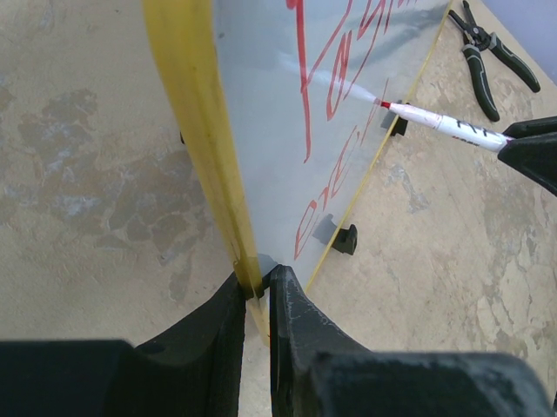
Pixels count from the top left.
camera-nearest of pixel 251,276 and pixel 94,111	pixel 251,276
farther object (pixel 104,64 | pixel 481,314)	pixel 481,314
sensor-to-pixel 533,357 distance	38 cm
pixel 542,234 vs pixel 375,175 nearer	pixel 375,175
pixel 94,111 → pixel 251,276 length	22 cm
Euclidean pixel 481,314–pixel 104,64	41 cm
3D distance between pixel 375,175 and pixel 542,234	25 cm
